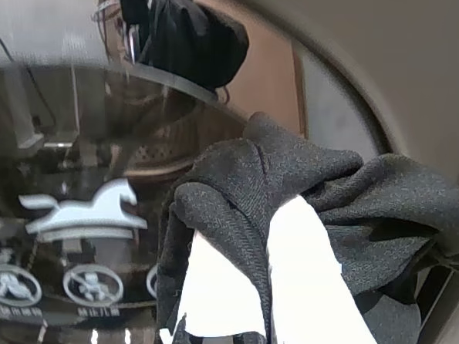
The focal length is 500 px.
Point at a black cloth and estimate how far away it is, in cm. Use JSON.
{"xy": [194, 46], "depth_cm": 30.1}
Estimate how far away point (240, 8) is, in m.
0.283
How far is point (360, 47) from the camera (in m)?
0.304
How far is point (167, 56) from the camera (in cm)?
30.5
